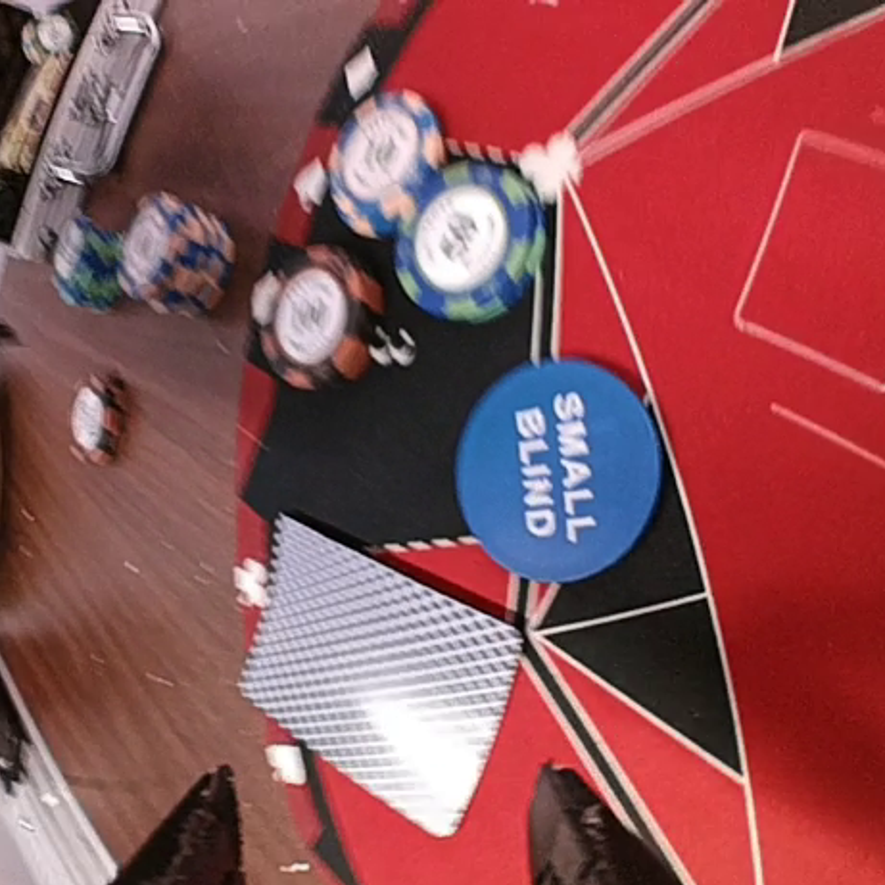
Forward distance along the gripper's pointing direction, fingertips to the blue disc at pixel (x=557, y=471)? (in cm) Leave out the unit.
6.1
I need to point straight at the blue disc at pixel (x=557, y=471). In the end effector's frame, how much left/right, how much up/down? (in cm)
3.7 right, 2.9 up
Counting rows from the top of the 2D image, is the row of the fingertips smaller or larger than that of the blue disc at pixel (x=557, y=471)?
larger
